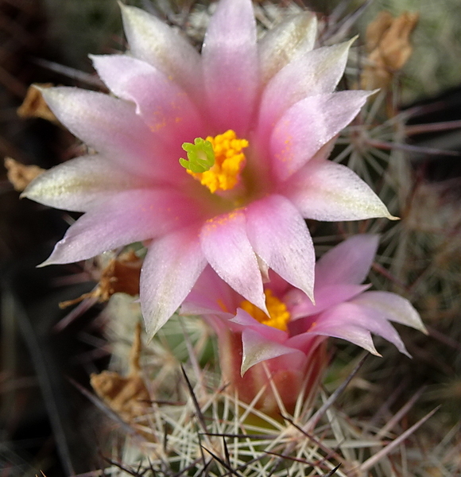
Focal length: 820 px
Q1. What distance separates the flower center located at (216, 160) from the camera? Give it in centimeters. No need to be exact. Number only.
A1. 7

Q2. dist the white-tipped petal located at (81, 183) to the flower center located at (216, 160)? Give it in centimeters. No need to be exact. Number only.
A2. 1

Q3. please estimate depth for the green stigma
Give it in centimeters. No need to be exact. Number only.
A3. 6

